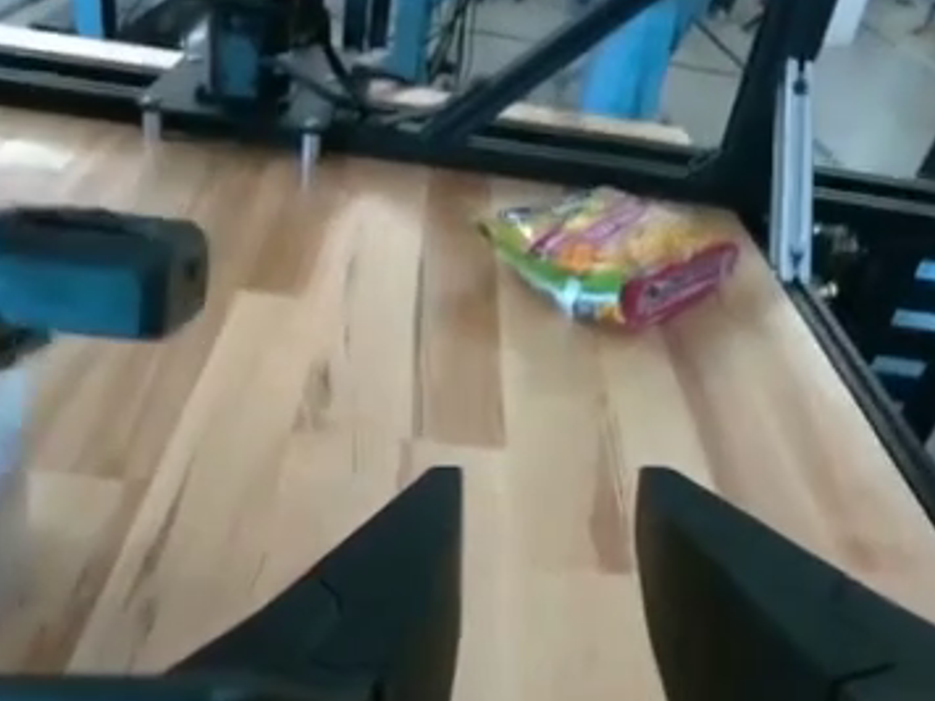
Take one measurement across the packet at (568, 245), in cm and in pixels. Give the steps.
Actual span ≈ 14.0 cm
Edges: (482, 220), (714, 288)
Apparent span = √((714 − 482)² + (288 − 220)²) = 242 px
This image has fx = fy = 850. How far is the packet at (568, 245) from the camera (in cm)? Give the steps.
Depth = focal length × actual span / apparent span = 850 × 14.0 / 242 = 49.2 cm
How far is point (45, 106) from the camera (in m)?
0.582
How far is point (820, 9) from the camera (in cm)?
55.0
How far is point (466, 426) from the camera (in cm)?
36.5
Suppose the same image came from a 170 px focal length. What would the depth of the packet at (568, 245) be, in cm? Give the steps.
Depth = focal length × actual span / apparent span = 170 × 14.0 / 242 = 9.8 cm
